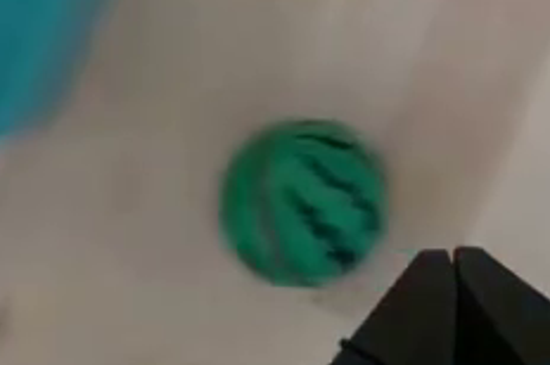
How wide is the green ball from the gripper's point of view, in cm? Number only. 5.9
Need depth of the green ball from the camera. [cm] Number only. 25.9
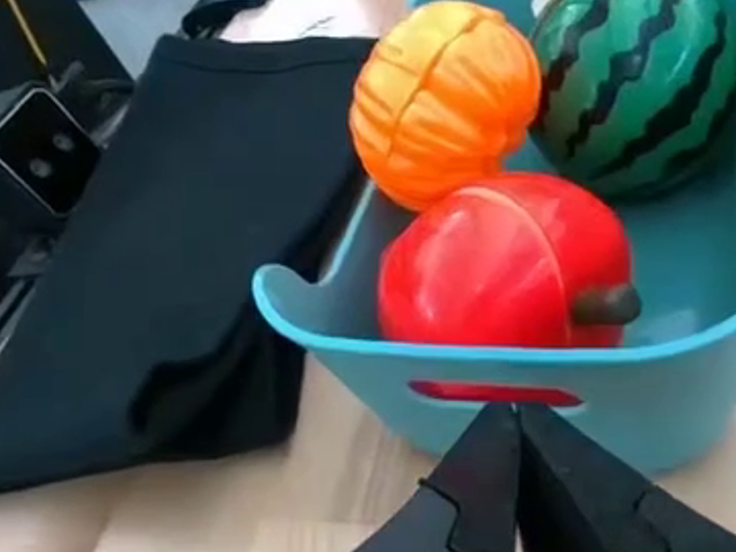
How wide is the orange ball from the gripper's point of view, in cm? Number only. 5.1
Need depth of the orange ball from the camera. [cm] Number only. 15.9
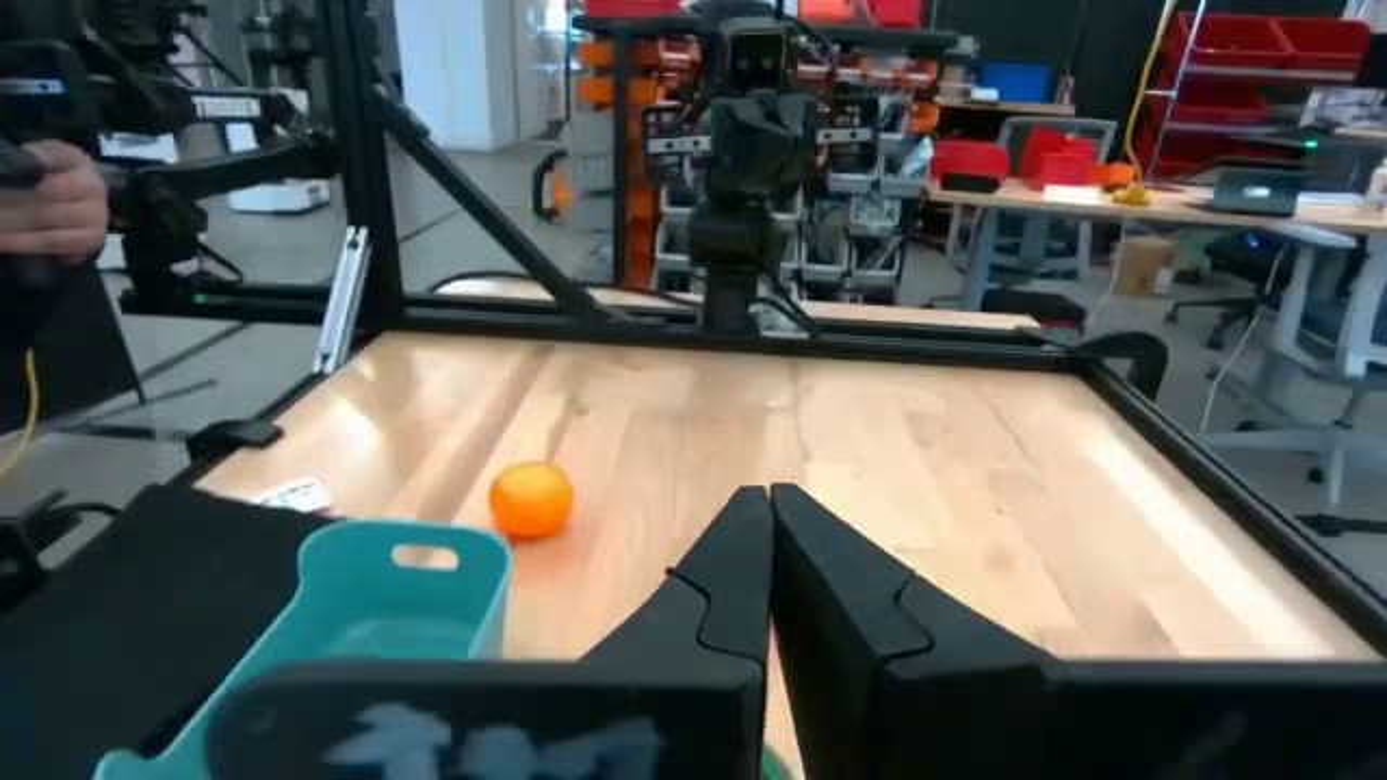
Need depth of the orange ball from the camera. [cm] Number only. 42.7
